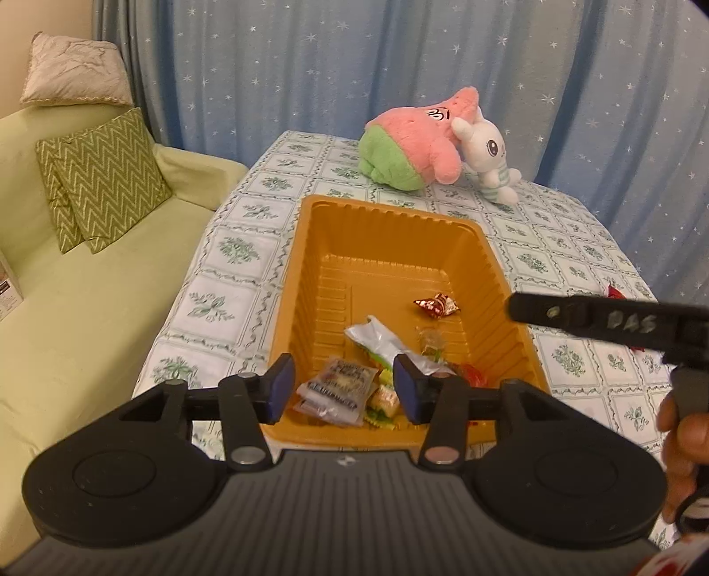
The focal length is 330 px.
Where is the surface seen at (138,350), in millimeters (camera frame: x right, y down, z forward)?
(-482, 164, 651)

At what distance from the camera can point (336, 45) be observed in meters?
0.72

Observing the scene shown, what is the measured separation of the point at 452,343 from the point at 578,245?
42.2 centimetres

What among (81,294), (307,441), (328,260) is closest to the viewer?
(307,441)

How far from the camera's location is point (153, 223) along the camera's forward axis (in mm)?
925

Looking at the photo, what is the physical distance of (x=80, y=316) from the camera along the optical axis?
63.0cm

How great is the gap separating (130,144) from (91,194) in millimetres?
215

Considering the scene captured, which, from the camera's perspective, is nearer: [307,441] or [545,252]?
[307,441]

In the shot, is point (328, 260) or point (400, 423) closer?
point (400, 423)

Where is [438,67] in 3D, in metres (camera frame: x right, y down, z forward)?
(0.234, -0.537, 0.684)

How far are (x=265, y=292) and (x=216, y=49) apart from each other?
983mm

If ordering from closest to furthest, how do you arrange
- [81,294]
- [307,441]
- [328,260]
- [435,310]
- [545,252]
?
[307,441]
[435,310]
[328,260]
[545,252]
[81,294]

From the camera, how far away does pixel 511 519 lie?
0.04 m

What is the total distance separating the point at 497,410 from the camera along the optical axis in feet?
0.28

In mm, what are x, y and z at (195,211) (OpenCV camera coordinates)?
(-494, -227, 1000)

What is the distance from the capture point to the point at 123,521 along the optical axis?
3.5 cm

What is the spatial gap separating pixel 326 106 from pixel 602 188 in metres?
0.85

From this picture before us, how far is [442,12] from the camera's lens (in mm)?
581

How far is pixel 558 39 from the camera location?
477 mm

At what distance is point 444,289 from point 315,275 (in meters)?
0.15

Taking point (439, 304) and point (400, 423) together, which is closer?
point (400, 423)

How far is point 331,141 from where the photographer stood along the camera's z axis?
0.69 m

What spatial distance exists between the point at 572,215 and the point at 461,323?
535 mm
